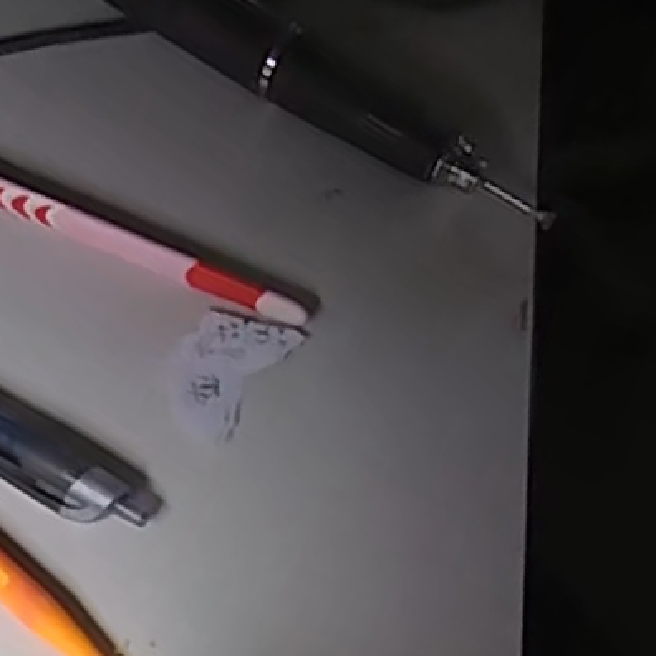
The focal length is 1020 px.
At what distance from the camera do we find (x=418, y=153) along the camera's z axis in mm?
325

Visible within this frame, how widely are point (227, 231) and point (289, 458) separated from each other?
78 millimetres

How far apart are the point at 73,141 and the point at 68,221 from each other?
42 mm

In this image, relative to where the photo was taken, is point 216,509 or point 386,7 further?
point 386,7

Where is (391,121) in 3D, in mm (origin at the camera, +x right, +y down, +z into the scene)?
(20, -65, 326)

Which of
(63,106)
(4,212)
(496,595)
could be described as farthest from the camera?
(63,106)

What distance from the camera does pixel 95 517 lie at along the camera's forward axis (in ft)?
0.837

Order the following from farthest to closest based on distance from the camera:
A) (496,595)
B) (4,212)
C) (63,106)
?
(63,106)
(4,212)
(496,595)

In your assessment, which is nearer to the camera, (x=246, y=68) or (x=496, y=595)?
(x=496, y=595)

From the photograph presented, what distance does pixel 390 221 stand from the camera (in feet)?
1.061

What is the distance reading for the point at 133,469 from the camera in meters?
0.268

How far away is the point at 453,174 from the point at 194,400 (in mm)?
110

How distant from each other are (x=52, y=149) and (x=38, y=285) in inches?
2.24

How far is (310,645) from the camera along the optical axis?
0.248 meters

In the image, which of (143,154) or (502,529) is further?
(143,154)

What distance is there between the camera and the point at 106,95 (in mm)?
340

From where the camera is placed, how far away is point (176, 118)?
0.339m

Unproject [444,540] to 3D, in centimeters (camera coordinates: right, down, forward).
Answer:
(3.0, 5.5, 26.7)

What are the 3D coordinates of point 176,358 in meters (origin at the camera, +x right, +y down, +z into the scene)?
(-0.043, 0.009, 0.289)

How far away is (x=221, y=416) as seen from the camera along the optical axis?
27.9cm

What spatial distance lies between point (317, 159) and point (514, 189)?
64 millimetres

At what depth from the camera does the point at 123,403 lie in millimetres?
278

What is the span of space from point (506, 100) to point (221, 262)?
0.394 ft
